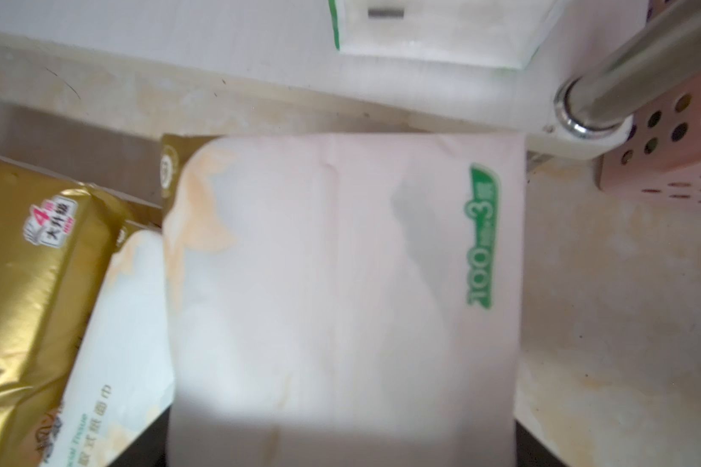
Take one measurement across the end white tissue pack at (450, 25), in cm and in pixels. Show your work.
Actual size ≈ 9.1 cm
Edges: (333, 25), (553, 25)
Apparent size = 553 - 333 = 220 px
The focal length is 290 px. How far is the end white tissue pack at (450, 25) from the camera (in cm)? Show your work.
Depth = focal length × actual size / apparent size = 290 × 9.1 / 220 = 12.0 cm
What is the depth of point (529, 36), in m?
0.121
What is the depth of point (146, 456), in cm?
6.3
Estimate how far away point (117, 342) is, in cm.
15.4
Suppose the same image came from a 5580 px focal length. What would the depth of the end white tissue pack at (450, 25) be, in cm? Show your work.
Depth = focal length × actual size / apparent size = 5580 × 9.1 / 220 = 230.8 cm
